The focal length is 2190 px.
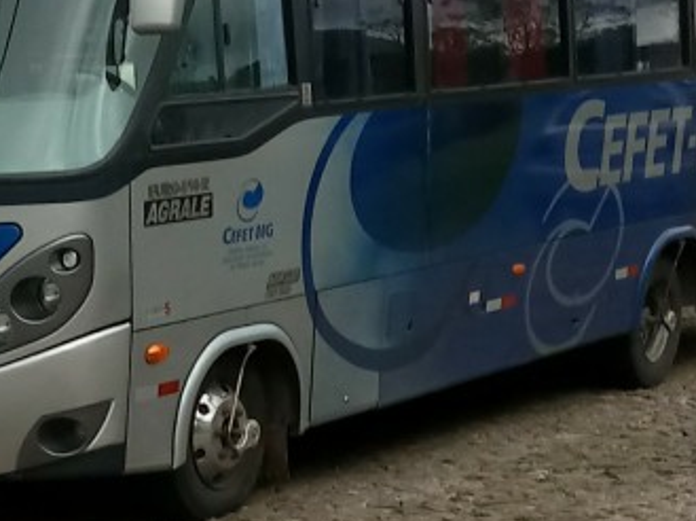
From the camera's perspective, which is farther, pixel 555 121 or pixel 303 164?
pixel 555 121

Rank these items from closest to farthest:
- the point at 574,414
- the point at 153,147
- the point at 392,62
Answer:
the point at 153,147 → the point at 392,62 → the point at 574,414

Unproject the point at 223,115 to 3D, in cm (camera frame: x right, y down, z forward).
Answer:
(-49, -57, 866)

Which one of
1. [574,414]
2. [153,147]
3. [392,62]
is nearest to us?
[153,147]

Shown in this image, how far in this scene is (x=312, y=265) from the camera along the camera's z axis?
9.23 metres

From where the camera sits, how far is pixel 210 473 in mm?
8813

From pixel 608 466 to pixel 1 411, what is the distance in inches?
128

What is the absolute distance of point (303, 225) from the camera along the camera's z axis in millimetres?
9165

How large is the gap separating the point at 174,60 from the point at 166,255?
0.74 m

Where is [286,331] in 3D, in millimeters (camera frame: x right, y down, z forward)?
(-254, 293, 9069)

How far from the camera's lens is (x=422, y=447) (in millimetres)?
10744

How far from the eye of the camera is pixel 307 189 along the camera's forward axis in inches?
362

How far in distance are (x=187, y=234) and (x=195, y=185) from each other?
195mm

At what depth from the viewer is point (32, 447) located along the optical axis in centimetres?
806

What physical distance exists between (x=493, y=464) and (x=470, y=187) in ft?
4.28

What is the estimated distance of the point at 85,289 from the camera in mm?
7995

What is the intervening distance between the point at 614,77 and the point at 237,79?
348 cm

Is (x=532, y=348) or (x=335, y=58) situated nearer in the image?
(x=335, y=58)

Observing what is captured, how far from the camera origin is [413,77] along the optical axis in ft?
32.6

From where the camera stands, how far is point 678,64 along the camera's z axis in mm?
12391

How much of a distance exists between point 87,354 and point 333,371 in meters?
1.70

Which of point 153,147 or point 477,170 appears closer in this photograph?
point 153,147

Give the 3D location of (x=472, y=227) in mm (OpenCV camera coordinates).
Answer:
(592, -156, 10438)
